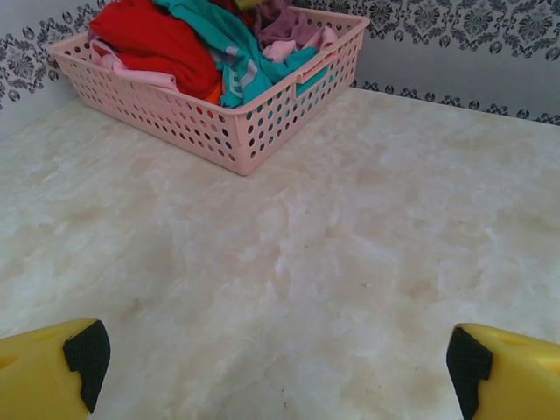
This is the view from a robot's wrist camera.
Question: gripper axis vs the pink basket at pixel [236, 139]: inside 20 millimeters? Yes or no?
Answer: No.

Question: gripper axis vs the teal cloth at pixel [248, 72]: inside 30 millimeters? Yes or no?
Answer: No.

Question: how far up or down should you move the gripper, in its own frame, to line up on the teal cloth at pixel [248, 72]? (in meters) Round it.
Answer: You'd move 0.05 meters up.

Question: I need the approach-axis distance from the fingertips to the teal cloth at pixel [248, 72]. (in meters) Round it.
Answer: That'd be 0.30 meters.

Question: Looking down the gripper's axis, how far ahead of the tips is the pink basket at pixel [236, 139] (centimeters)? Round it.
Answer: 24 centimeters along the approach axis.

